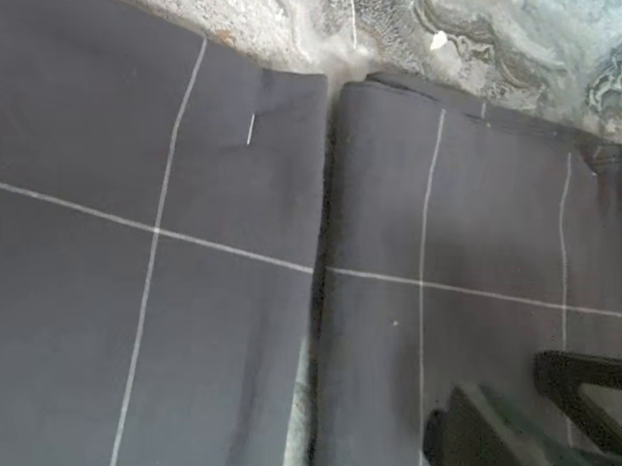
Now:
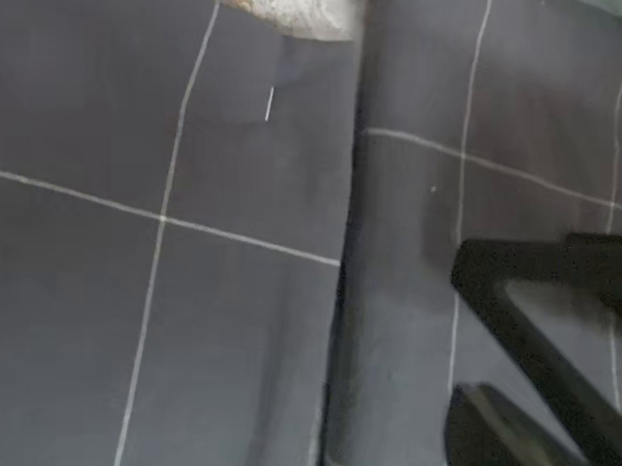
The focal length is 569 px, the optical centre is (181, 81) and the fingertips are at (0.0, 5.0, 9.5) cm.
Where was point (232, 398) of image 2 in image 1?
[217, 393]
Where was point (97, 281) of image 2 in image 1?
[97, 286]
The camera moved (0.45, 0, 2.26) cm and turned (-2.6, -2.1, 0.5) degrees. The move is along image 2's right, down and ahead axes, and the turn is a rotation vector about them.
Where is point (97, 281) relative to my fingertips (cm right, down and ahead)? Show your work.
Same point in image 1: (97, 286)
Lens distortion: small
Without the rotation = (97, 286) rotated by (2.6, 2.1, -0.5) degrees = (121, 257)
Parallax in x = 121 - 97 = 24 px
Pixels from centre = 121 - 181 = -60 px
Depth = (focal length · move right - pixels from centre · move ahead) / parallax = (569 · 0.45 - (-60) · 2.26) / 24 = (256.05 - (-135.6)) / 24 = 391.65 / 24 = 16.3 cm
Right of the camera ≈ -2.4 cm
Down from the camera ≈ 5.4 cm
From the fingertips = (right, down, depth) - fingertips = (-2.4, 5.4, 16.3) - (0.0, 5.0, 9.5) = (-2.4, 0.4, 6.8) cm
Between the fingers? no
